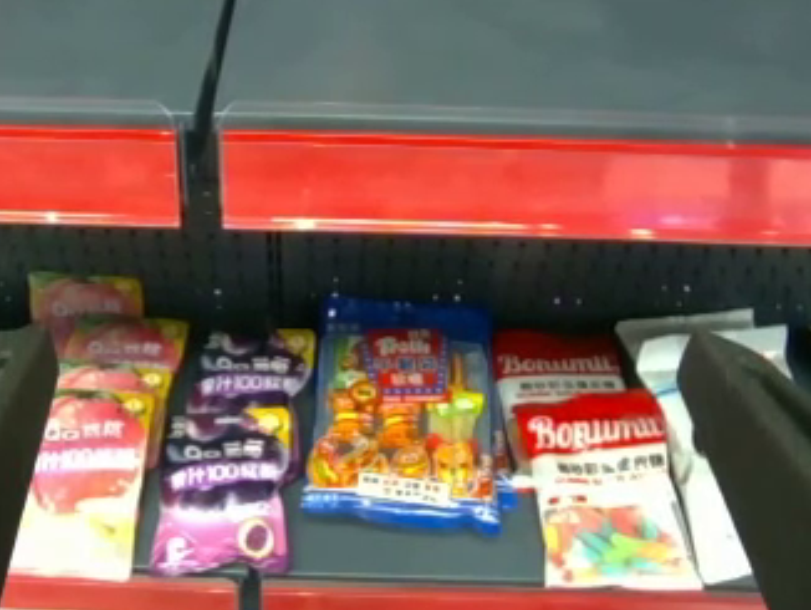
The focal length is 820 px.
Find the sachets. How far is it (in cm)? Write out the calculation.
Pixel: (386, 417)
Endpoints: (320, 407), (499, 420)
Apparent span = sqrt((499 - 320)**2 + (420 - 407)**2) = 179 px
True span ~ 15.6 cm
Depth = focal length * true span / apparent span = 820 * 15.6 / 179 = 71.5 cm
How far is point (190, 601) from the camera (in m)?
0.652
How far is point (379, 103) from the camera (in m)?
0.346
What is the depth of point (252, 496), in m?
0.677
